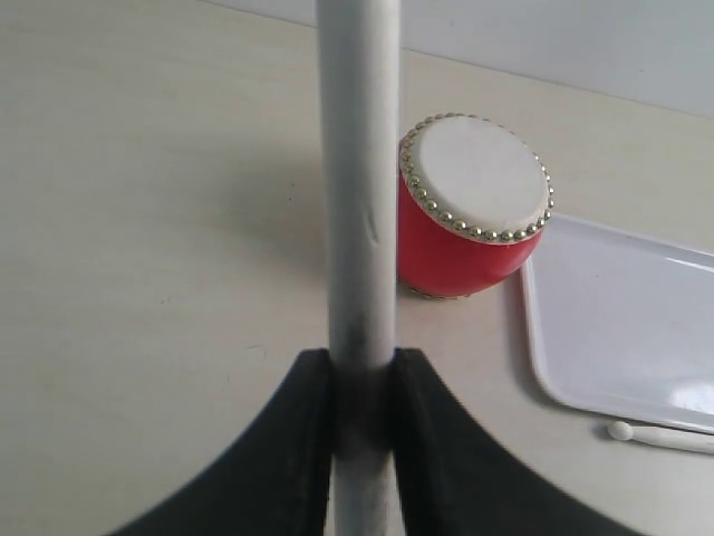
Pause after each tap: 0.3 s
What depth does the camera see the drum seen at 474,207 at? 381 millimeters
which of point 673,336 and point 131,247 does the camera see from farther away point 673,336
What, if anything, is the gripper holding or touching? A long white stick
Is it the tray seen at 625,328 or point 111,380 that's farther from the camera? the tray seen at 625,328
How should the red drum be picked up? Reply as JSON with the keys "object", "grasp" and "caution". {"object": "red drum", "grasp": "hold it by its rounded sides", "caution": "do not press hard on the white drumhead"}
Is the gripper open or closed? Mostly closed
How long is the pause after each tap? 0.3 s
